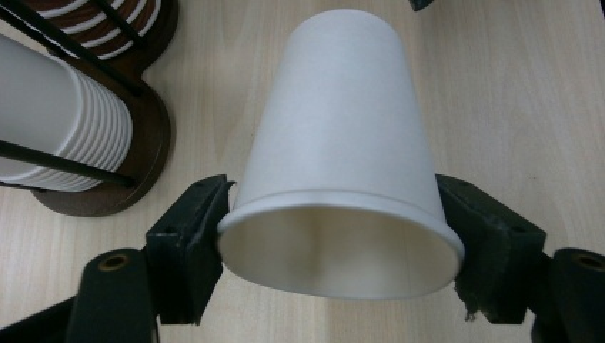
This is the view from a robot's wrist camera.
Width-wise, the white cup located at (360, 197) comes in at 4.7cm.
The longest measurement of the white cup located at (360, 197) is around 7.7cm.
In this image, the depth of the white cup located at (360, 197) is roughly 5.7cm.
